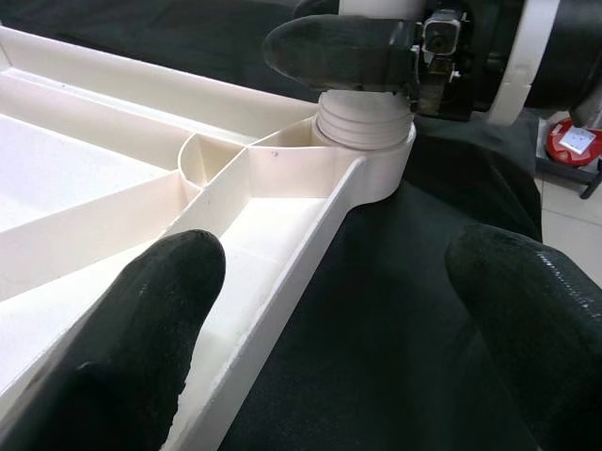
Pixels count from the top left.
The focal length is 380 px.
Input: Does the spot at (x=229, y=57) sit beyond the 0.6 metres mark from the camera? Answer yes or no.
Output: no
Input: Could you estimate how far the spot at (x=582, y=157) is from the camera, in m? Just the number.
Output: 1.041
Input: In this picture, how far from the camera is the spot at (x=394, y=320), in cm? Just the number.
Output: 15.3
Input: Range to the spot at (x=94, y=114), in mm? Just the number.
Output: 202
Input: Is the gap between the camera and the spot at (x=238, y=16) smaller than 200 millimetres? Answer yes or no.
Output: no
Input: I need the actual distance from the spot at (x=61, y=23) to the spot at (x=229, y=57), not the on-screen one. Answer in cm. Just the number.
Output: 15.2
